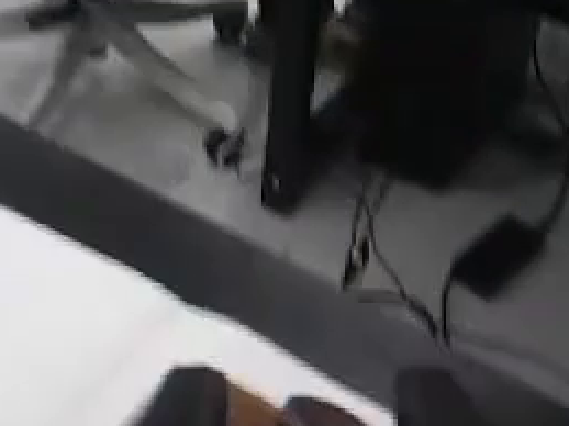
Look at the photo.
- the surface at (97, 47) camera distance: 1.84 m
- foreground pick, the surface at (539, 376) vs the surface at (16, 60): the surface at (539, 376)
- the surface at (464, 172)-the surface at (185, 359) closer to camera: the surface at (185, 359)
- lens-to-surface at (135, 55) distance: 1.80 m
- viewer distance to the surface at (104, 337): 0.58 m
